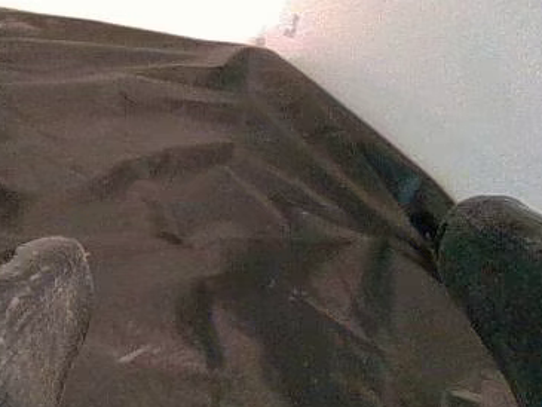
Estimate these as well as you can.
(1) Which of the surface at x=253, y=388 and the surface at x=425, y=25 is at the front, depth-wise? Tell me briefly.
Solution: The surface at x=253, y=388 is closer to the camera.
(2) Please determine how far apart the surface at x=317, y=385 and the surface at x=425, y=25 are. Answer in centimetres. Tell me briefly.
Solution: 32.1 centimetres
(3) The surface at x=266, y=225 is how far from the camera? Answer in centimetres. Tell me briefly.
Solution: About 36.1 centimetres from the camera.
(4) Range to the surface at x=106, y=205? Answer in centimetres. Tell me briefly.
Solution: The surface at x=106, y=205 sits about 33.1 centimetres away.
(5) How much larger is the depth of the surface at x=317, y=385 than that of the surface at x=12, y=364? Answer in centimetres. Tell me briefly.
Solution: Close to 20.1 centimetres.
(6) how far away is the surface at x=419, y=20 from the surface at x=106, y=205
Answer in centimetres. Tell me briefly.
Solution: Just about 29.8 centimetres.
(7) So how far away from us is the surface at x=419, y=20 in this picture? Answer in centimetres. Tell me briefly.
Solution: I'd say 48.6 centimetres.
